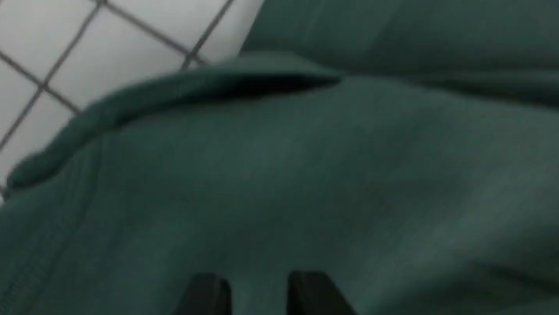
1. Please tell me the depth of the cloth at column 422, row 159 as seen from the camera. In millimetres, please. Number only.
184
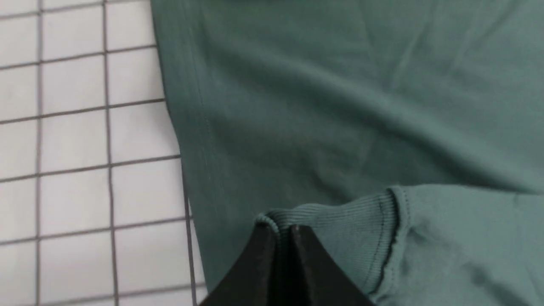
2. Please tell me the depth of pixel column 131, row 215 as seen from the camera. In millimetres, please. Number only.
252
